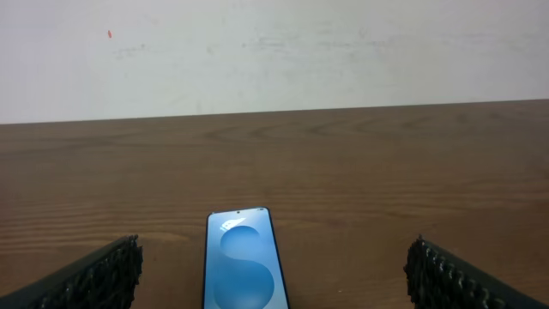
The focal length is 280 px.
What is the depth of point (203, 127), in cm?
54.4
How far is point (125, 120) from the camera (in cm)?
56.7
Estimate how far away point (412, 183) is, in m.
0.399
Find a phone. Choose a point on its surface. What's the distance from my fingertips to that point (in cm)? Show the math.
Where the fingertips would meet: at (273, 253), depth ≈ 9.5 cm
Phone: at (244, 286), depth ≈ 25.2 cm
Forward = object depth - fingertip depth = 25.2 - 9.5 = 15.7 cm
Right of the fingertips ≈ -2.8 cm
Down from the fingertips ≈ 8.6 cm
Straight-line distance = √(forward² + right² + down²) = √(15.7² + (-2.8)² + 8.6²) = 18.1 cm
